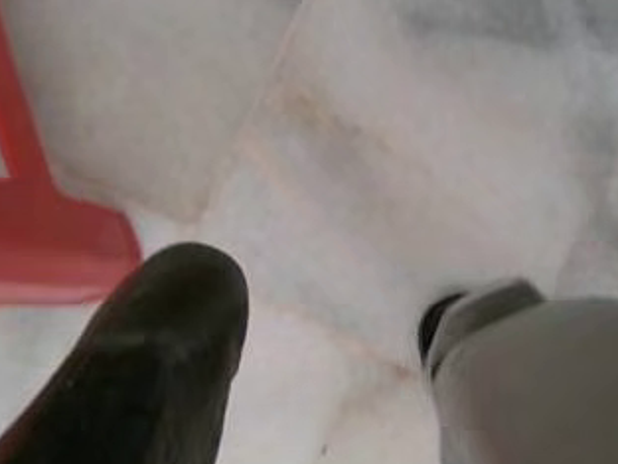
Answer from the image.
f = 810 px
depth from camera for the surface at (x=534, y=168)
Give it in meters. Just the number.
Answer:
0.613
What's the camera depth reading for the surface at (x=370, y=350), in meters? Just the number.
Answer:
0.619
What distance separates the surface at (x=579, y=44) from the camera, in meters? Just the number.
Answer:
0.613
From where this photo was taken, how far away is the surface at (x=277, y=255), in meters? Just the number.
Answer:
0.633
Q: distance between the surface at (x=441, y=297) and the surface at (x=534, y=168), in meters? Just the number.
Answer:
0.123
